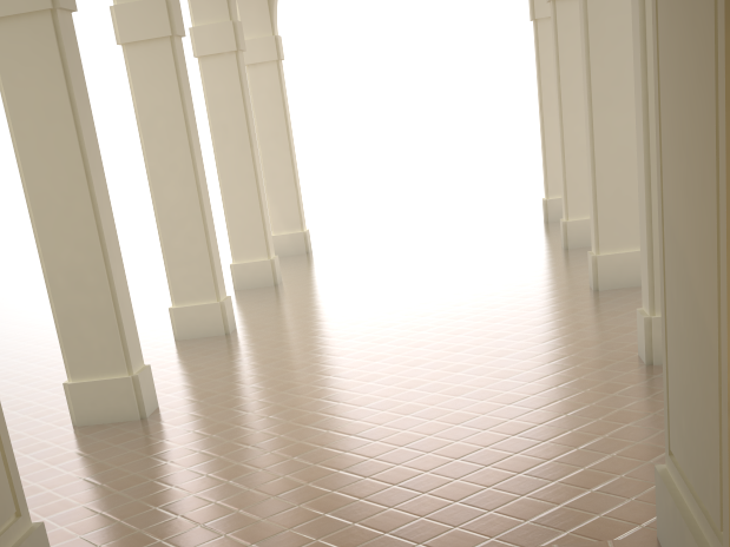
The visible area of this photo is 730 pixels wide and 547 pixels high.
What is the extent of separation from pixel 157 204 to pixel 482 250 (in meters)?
6.52

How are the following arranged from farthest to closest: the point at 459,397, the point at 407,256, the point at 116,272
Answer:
the point at 407,256 → the point at 116,272 → the point at 459,397

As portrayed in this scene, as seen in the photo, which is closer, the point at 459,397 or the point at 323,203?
the point at 459,397

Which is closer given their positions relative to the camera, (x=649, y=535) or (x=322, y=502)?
(x=649, y=535)

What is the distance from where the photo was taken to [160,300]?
685 inches

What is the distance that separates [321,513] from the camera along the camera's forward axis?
21.6ft

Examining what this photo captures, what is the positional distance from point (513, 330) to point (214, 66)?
7.68 metres

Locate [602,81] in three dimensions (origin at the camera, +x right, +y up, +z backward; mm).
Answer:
(2704, 2122, -12643)

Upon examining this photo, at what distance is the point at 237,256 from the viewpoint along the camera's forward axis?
56.5 ft

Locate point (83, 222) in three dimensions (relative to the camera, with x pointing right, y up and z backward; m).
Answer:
(-2.51, 0.44, -9.45)

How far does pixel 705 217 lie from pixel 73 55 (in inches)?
264

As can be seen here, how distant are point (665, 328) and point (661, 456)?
189 cm

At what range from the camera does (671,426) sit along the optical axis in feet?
17.2

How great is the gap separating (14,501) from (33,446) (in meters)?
3.66

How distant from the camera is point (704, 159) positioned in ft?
13.8

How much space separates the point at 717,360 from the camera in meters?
4.13

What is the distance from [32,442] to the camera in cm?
935

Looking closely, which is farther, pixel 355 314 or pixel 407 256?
pixel 407 256

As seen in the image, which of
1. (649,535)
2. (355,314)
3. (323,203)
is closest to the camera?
(649,535)

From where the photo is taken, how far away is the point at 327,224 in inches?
1039

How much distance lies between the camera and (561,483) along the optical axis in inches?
259

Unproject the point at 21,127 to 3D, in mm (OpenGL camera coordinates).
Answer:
(-2981, 1233, -9375)

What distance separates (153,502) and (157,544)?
0.84 meters
